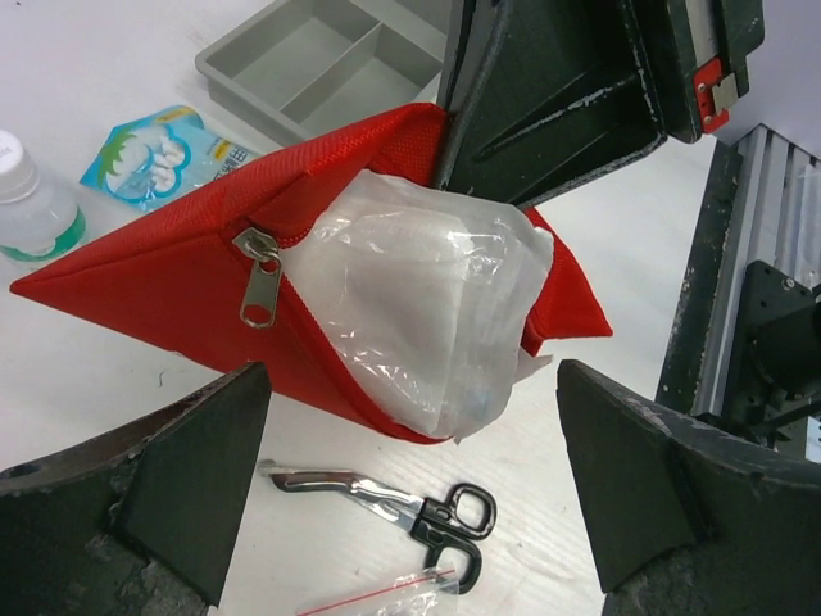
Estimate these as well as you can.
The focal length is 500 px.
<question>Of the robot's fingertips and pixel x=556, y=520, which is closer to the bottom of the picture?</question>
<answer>Pixel x=556, y=520</answer>
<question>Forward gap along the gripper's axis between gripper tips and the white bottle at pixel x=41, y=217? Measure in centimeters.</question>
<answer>11.2</answer>
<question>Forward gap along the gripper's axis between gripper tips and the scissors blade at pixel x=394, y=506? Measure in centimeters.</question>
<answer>1.9</answer>
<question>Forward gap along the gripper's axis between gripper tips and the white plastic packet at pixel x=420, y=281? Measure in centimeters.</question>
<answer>1.2</answer>
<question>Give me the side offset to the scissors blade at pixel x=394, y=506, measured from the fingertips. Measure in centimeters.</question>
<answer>1.2 left</answer>
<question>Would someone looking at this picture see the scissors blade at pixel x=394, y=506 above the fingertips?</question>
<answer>No</answer>
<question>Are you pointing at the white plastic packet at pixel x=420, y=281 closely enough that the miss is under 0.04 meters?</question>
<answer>Yes</answer>
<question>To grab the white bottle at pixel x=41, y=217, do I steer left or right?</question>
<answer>left</answer>
